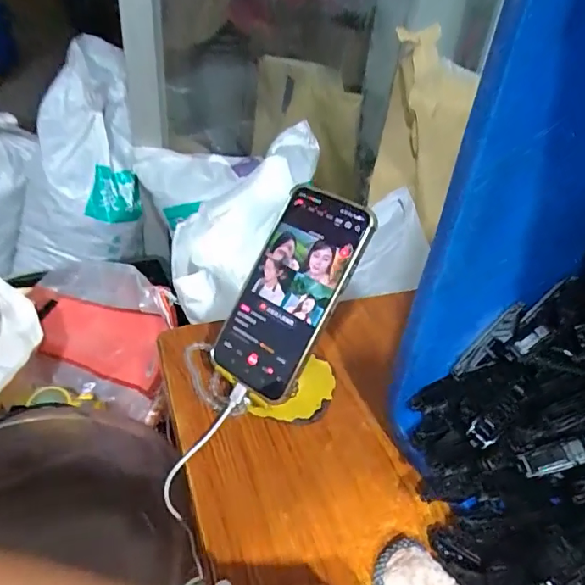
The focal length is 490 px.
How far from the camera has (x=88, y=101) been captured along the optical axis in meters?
1.087

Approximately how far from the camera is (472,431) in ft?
1.188

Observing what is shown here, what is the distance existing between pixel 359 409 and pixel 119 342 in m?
0.559

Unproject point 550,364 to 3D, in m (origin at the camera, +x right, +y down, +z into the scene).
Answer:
(0.201, 0.056, 0.377)

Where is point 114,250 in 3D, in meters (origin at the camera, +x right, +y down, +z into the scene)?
(-0.404, -0.095, 1.103)

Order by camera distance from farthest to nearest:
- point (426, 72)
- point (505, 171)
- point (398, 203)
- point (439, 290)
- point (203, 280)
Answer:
point (426, 72)
point (398, 203)
point (203, 280)
point (439, 290)
point (505, 171)

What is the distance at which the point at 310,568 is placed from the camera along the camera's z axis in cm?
31.9

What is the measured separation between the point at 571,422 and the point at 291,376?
20.3 cm

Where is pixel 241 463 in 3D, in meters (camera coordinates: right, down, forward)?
(-0.040, 0.134, 0.381)

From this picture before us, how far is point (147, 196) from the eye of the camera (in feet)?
3.519

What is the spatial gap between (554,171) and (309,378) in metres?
0.259

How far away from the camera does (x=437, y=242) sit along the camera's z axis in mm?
310

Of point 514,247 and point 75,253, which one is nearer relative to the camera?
point 514,247

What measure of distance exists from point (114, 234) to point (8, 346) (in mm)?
349

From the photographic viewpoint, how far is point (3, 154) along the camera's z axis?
108.6cm

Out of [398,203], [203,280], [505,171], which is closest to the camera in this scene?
[505,171]

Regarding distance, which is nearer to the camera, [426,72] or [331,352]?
[331,352]

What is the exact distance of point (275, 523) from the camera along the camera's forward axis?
0.343 metres

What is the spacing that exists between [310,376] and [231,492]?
5.20 inches

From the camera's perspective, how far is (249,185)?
88.8 centimetres

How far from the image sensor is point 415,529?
351 millimetres

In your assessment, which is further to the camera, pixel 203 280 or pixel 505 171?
pixel 203 280
